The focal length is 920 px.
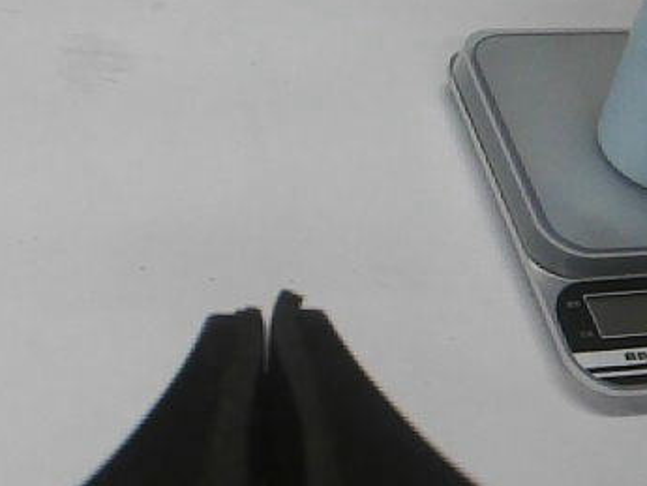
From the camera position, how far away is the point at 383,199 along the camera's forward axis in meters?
0.446

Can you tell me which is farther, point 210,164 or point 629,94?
point 210,164

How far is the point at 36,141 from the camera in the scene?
434mm

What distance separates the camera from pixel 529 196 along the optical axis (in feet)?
1.354

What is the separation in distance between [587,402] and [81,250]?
0.223m

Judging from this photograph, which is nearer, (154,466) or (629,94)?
(154,466)

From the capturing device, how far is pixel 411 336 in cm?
40.1

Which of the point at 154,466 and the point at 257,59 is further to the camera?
the point at 257,59

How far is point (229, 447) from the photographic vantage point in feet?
0.285

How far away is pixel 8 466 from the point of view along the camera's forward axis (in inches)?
13.32

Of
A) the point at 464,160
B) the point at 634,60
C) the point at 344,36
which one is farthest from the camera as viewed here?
the point at 344,36

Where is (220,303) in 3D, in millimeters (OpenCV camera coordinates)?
(-44, 26, 396)

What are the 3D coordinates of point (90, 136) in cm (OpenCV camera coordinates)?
(-11.4, -5.2, 44.1)

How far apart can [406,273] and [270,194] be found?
74 mm

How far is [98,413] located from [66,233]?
89 millimetres

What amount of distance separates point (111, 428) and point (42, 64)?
20.9 cm

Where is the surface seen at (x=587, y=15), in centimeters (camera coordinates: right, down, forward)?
(16.0, -13.8, 56.2)

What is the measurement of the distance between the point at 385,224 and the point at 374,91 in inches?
3.64

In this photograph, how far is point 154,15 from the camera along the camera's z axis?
50.3 cm

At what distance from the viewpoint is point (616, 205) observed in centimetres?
41.6

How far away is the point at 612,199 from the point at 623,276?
34 mm

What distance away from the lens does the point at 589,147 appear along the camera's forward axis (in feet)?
1.430

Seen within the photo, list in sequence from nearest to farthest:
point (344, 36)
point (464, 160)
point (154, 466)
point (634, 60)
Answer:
point (154, 466) < point (634, 60) < point (464, 160) < point (344, 36)
